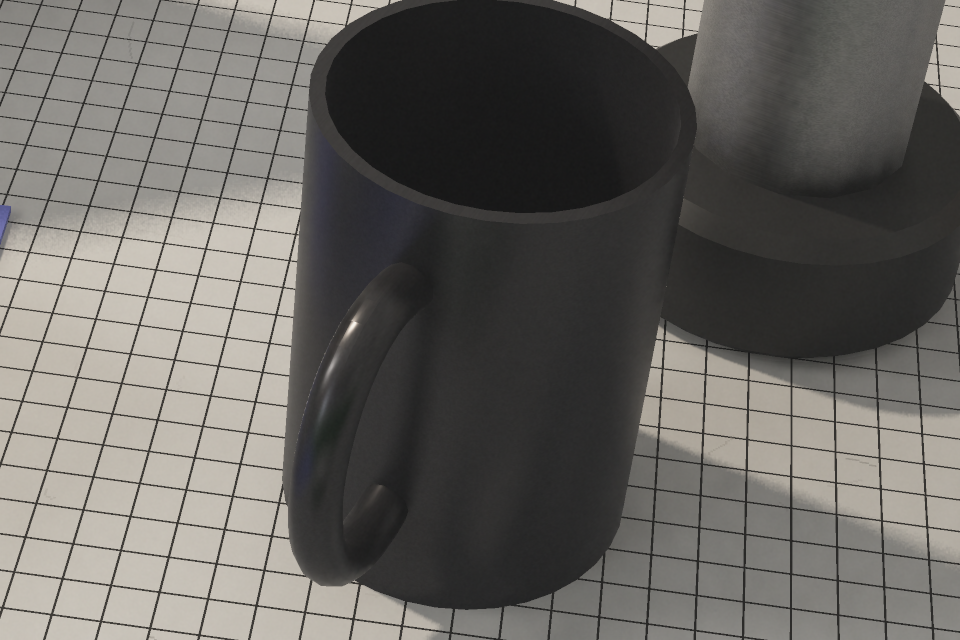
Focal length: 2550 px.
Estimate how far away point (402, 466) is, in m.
0.489
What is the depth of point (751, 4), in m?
0.545
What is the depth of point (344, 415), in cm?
44.2
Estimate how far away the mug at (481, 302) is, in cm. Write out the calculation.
Physical size ≈ 7.0 cm
Endpoints: (295, 290), (660, 315)
Size in pixels = √((660 - 295)² + (315 - 290)²) = 366 px
Depth = focal length · physical size / size in pixels = 2550 · 7.0 / 366 = 48.8 cm
